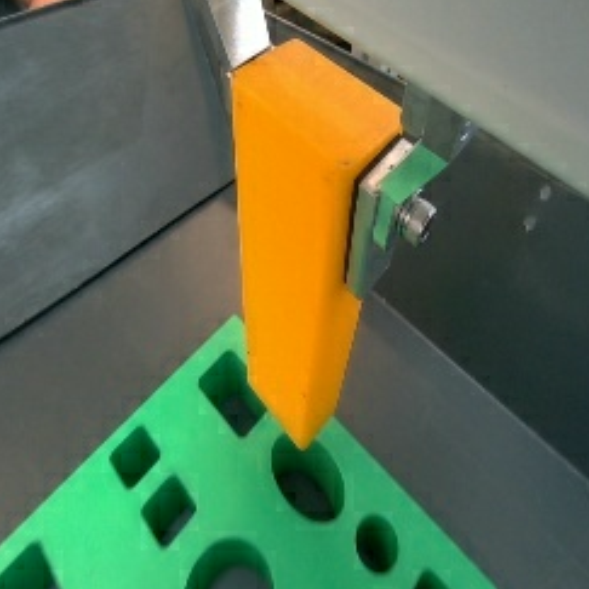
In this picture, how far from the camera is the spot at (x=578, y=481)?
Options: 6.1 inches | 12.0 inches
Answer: 12.0 inches
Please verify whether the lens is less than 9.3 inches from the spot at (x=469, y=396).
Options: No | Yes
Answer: No
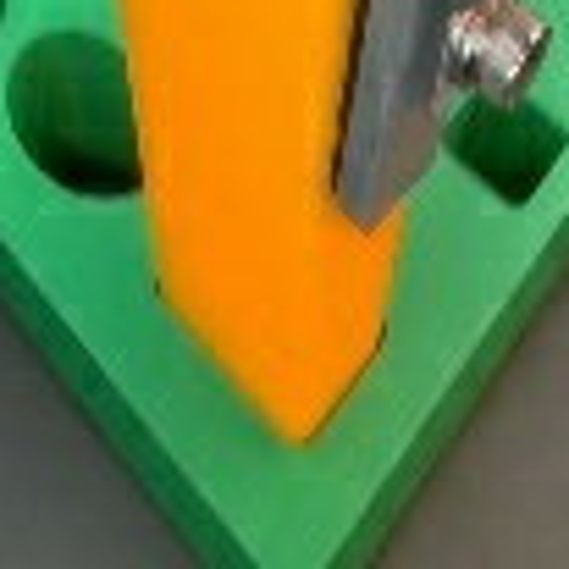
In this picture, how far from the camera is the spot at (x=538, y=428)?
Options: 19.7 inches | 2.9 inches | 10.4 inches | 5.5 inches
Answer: 10.4 inches
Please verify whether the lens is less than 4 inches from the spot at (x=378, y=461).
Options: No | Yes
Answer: No
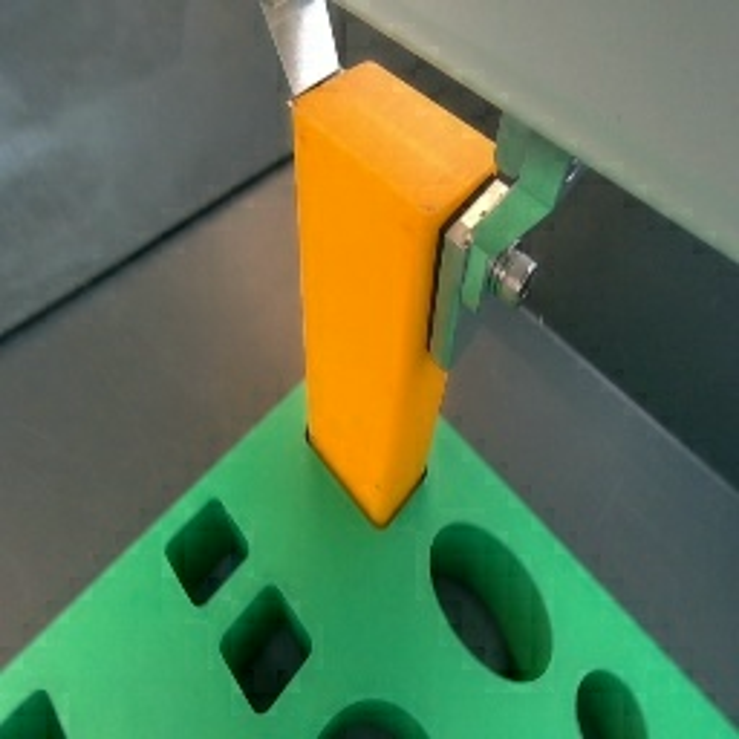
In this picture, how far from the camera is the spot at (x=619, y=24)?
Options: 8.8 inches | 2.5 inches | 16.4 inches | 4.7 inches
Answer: 2.5 inches
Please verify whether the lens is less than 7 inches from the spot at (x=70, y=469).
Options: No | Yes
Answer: No
